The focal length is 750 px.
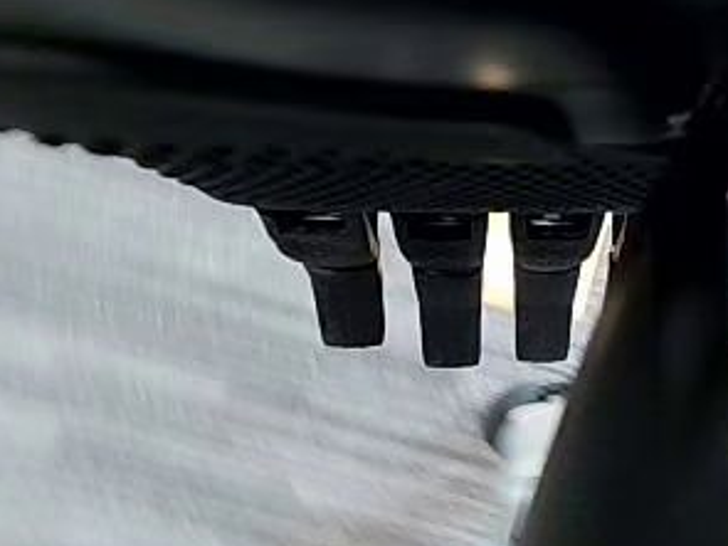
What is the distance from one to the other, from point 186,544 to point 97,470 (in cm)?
9.0

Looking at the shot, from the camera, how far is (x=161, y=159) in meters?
0.080

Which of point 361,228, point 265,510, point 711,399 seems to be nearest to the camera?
point 711,399

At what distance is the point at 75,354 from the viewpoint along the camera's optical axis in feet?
2.174

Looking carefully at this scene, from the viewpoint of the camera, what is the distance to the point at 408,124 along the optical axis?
0.067 metres

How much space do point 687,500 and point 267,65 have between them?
5.3cm

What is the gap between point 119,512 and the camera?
0.649 m

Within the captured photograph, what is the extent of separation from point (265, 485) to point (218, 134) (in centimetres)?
58.6

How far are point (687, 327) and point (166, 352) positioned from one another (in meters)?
0.616

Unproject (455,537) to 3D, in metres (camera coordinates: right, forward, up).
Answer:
(0.072, 0.594, -0.211)

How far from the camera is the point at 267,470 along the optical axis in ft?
2.063

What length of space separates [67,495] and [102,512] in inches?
1.16

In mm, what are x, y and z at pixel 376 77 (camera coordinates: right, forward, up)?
(1, 63, 16)

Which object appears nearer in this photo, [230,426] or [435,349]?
[435,349]

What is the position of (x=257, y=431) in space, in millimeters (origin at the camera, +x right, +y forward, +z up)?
(-79, 632, -125)

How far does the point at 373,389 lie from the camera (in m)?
0.618

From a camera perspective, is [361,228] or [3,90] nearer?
[3,90]

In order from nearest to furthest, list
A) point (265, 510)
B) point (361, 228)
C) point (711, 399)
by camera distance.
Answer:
1. point (711, 399)
2. point (361, 228)
3. point (265, 510)

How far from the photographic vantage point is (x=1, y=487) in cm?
66.8

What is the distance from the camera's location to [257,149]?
7.6 cm

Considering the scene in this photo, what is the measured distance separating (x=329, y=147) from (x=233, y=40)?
14 mm

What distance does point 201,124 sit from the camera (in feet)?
0.238

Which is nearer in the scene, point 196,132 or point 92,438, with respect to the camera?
point 196,132
